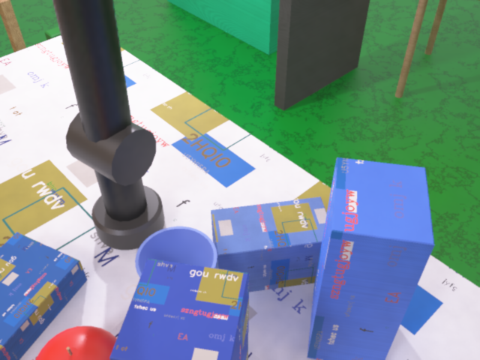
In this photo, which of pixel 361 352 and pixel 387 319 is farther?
pixel 361 352

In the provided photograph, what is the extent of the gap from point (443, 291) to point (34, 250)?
44.9cm

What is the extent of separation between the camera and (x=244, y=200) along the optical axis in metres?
0.644

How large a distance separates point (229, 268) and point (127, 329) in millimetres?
221

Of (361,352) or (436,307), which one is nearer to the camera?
(361,352)

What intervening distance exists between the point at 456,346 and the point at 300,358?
0.520ft

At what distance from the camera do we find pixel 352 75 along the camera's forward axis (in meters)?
2.046

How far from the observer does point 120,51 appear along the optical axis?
1.488 feet

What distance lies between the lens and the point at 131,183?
52.3 centimetres

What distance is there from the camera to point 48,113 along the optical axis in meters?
0.781

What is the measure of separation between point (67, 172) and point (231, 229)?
0.291 m

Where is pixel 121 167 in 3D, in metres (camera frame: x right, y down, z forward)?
(-0.119, -0.012, 0.498)

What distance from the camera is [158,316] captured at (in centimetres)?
29.9

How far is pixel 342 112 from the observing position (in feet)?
6.111

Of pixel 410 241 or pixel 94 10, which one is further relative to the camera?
pixel 94 10

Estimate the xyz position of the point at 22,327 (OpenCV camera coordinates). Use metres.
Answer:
(-0.210, 0.142, 0.477)

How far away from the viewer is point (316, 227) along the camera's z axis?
51.4cm

